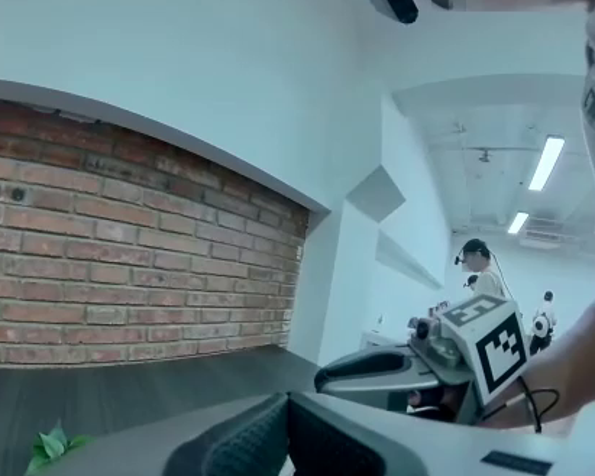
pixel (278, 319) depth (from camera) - 37.0 inches.
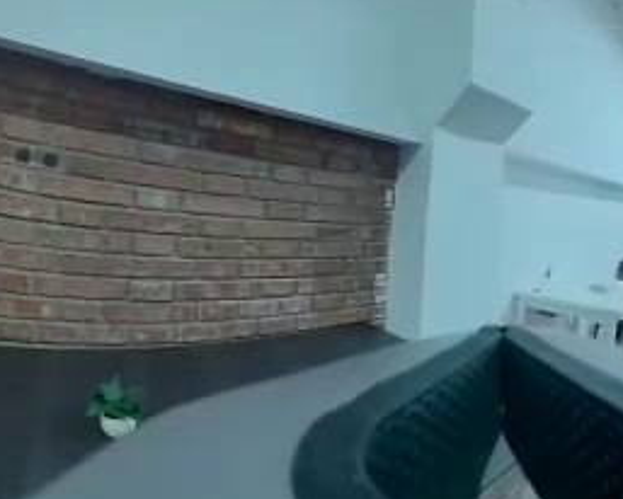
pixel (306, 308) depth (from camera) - 50.3 inches.
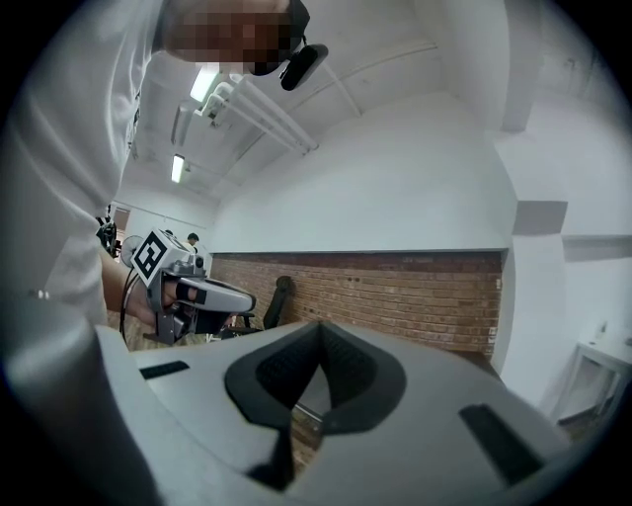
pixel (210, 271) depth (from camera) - 156.9 inches.
